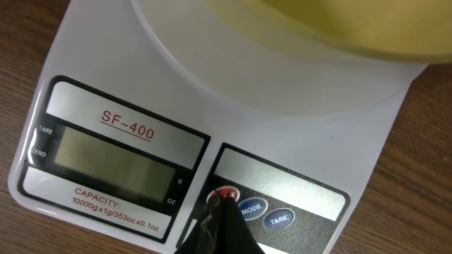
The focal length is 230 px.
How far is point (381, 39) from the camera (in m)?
0.084
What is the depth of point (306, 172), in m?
0.106
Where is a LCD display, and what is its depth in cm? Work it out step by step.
Pixel: (112, 156)
Edges: (58, 145), (168, 188)
Span in the image = sqrt((168 - 58)**2 + (188 - 145)**2) = 118 px
Real span ~ 5.0 cm
Depth = focal length * real span / span in the image = 230 * 5.0 / 118 = 9.7 cm
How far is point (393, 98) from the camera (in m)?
0.107
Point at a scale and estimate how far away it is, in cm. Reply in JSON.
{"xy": [106, 49], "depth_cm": 9.2}
